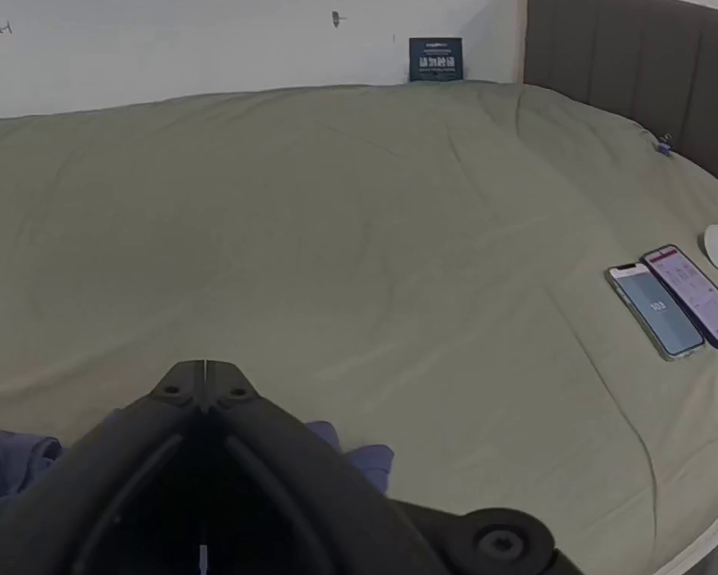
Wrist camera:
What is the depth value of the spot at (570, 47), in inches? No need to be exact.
I'd say 37 inches.

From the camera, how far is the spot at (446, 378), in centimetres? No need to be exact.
It's about 37 centimetres away.

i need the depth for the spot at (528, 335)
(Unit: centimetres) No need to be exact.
I'd estimate 42 centimetres.

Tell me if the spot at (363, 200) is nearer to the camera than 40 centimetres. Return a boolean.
False

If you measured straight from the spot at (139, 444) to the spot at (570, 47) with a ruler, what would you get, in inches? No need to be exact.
Roughly 48 inches.

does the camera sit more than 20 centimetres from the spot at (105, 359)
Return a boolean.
True

